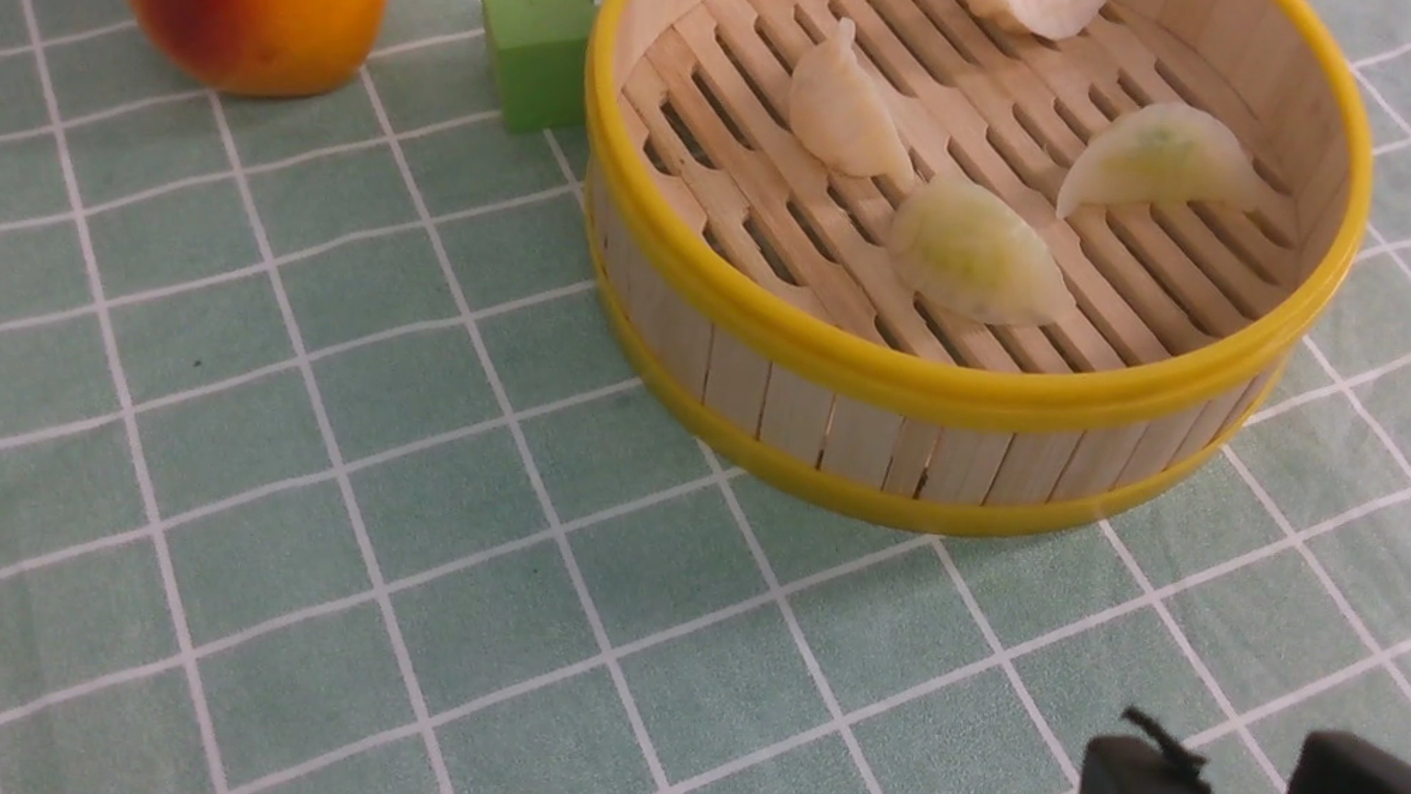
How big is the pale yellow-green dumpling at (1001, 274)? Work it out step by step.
Physical size ≈ 5.5 cm
Edge pixels: (900, 206), (1061, 314)
Size in pixels = sqrt((1061 - 900)^2 + (314 - 206)^2) = 194 px
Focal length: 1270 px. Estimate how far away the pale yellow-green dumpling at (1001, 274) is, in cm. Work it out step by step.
Depth = focal length * physical size / size in pixels = 1270 * 5.5 / 194 = 36.0 cm
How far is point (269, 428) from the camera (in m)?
0.36
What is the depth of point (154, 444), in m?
0.35
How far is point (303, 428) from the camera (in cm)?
35.8
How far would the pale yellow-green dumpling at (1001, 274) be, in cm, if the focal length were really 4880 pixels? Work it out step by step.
Depth = focal length * physical size / size in pixels = 4880 * 5.5 / 194 = 138.4 cm
